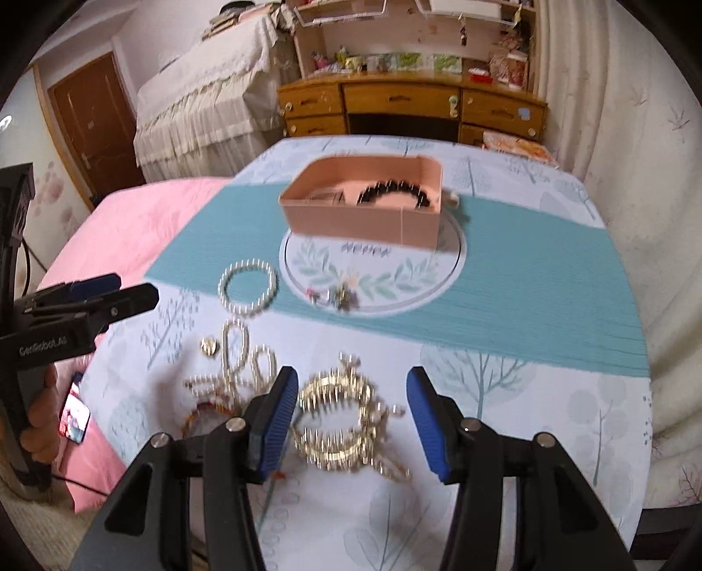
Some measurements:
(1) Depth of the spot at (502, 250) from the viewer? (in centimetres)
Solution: I'd estimate 25.5 cm.
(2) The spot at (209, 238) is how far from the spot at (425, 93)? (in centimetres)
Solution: Roughly 98.5 cm.
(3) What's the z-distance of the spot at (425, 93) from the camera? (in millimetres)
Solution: 787 mm from the camera.
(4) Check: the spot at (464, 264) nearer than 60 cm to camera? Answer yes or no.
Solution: yes
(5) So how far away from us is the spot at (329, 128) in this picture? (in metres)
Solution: Looks like 1.073 m.
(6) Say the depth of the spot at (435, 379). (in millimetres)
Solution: Around 188 mm.
